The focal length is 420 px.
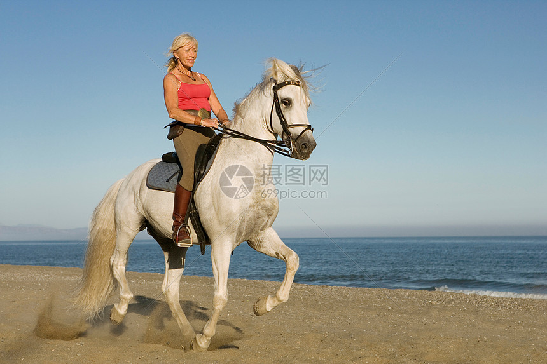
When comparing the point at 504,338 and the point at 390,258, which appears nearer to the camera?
the point at 504,338

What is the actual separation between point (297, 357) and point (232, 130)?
2.79 m

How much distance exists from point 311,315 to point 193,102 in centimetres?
523

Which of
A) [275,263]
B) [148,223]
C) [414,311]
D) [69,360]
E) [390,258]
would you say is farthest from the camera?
[390,258]

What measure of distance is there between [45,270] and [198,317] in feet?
48.1

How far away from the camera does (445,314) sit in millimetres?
8828

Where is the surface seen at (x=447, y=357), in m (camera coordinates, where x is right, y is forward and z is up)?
(2.13, 5.18, -2.15)

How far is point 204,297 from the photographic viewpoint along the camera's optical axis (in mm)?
10914

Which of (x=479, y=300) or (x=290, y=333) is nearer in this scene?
(x=290, y=333)

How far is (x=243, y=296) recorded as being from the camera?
11.2m

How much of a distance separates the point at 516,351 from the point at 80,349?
548 centimetres

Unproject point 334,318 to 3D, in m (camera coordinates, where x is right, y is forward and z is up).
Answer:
(1.19, 8.23, -2.65)

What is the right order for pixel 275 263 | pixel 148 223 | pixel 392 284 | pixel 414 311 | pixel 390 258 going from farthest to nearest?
pixel 390 258 → pixel 275 263 → pixel 392 284 → pixel 414 311 → pixel 148 223

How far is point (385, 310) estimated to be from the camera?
9461 millimetres

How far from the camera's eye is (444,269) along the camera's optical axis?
1324 inches

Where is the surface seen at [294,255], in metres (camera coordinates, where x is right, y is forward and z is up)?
(0.24, 4.92, -0.85)

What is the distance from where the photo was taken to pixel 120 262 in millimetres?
6043

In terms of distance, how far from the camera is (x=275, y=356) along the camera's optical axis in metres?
5.06

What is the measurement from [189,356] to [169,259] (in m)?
1.64

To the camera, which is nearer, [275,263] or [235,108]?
[235,108]

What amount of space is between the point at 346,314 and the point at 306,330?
85.1 inches

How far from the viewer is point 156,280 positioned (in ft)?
51.8

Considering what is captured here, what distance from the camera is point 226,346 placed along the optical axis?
5512 millimetres
